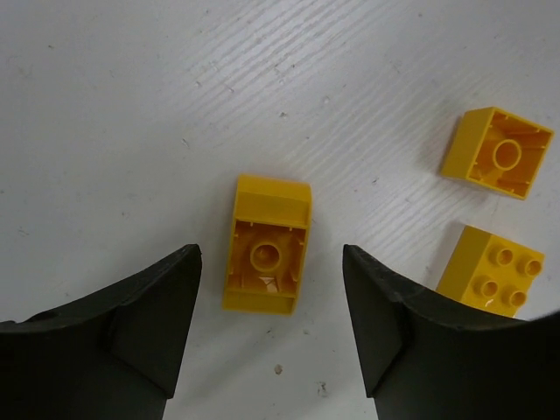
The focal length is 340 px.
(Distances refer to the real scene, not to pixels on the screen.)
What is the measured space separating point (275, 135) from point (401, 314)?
10.0 centimetres

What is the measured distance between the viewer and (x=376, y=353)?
0.098m

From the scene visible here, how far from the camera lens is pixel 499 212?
0.173 meters

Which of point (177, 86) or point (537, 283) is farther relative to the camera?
point (537, 283)

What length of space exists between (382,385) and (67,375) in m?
0.075

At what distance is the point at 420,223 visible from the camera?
169 mm

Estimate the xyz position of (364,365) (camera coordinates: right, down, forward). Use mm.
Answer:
(27, 50, 114)

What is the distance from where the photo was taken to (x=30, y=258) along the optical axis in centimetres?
15.2

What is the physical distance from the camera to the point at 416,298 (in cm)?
8.6

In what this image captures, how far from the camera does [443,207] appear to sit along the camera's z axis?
0.555 feet

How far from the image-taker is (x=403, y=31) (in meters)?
0.151

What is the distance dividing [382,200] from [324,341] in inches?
3.06

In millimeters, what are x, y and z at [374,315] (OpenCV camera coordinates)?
(27, 29, 99)

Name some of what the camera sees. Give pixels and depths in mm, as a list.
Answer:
- worktop [132,105]: 145 mm
- upturned yellow brick [264,255]: 145 mm

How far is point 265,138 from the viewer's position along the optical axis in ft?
0.504

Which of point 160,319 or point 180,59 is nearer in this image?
point 160,319

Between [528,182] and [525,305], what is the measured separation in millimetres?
79

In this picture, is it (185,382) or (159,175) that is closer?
(159,175)
